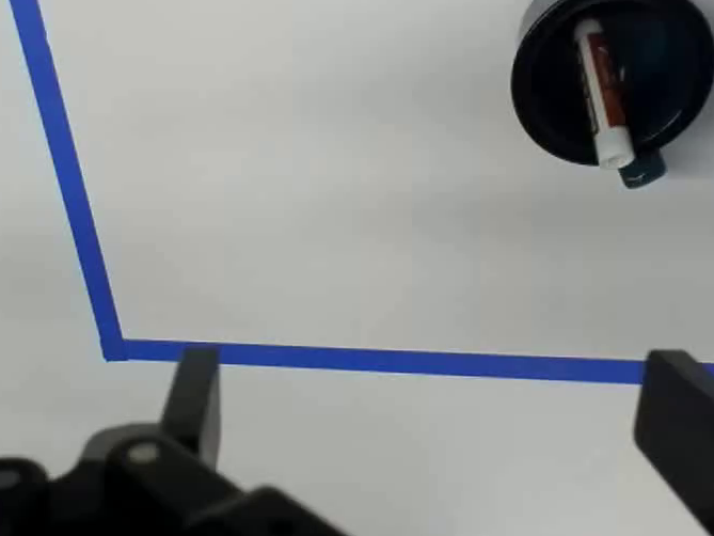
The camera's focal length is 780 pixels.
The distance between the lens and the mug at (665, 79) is 48.6 cm.
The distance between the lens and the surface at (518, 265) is 61.4 cm.
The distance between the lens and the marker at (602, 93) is 46.2 cm.
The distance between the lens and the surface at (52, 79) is 59.5 cm.
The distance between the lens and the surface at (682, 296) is 60.5 cm.
